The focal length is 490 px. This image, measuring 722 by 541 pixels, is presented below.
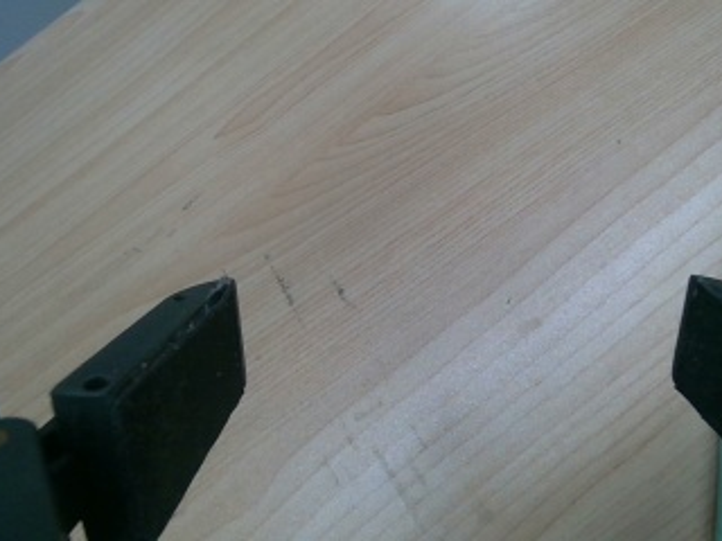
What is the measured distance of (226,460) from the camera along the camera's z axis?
0.667 ft

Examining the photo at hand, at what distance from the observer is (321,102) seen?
9.88 inches

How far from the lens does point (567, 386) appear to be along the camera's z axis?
168mm

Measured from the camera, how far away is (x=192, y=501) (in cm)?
20.3

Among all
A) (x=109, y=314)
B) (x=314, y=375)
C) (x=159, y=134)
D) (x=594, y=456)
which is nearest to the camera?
(x=594, y=456)

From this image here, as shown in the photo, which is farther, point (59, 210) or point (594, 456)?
point (59, 210)

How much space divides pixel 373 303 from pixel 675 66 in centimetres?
16.2

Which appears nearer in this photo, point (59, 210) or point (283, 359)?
point (283, 359)

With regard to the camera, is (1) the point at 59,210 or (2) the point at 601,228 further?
(1) the point at 59,210

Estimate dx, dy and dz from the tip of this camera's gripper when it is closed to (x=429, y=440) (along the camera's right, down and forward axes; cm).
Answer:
(0.5, 5.5, 6.6)

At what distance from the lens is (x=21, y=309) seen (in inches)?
10.71

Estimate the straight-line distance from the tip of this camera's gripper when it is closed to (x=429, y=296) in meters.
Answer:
0.085

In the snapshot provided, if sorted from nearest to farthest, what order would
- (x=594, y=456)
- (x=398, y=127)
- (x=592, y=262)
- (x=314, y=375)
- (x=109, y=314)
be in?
1. (x=594, y=456)
2. (x=592, y=262)
3. (x=314, y=375)
4. (x=398, y=127)
5. (x=109, y=314)

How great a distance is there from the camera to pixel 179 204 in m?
0.260

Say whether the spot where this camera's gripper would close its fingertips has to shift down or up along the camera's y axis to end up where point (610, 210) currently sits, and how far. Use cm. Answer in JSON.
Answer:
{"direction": "up", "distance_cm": 3.1}

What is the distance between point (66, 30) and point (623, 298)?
0.382 m

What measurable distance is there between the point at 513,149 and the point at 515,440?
0.119 meters

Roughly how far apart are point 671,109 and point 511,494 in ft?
0.536

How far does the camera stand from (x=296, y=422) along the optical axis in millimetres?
199

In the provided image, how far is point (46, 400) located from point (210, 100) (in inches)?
6.77

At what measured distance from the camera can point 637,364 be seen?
0.162 metres

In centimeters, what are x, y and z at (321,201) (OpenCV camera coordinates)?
(-1.8, -3.2, 23.1)

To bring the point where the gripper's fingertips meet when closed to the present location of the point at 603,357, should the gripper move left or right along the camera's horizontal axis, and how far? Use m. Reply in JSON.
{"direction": "right", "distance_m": 0.066}

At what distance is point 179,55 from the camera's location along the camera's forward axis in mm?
300

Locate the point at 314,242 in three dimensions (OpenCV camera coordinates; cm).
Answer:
(-2.0, -1.3, 22.4)

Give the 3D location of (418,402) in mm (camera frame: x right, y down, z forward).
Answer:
(22, 50, 184)

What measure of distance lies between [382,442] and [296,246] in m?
0.094
